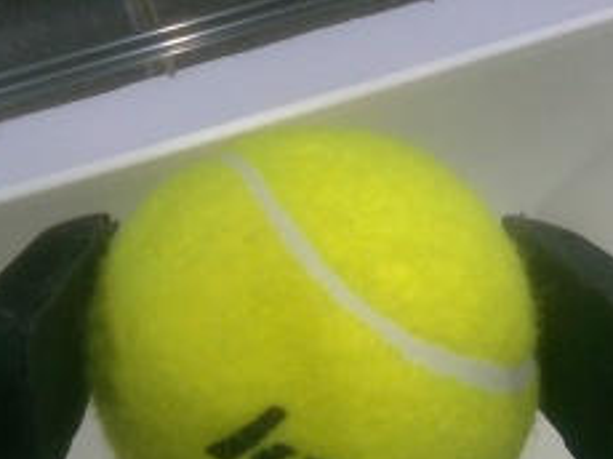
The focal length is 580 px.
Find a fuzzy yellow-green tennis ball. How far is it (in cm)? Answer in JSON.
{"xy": [315, 332], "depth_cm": 6.6}
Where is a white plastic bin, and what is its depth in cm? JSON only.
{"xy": [609, 102], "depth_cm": 15.1}
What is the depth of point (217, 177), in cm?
8.0
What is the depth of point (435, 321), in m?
0.068
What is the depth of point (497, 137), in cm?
14.9
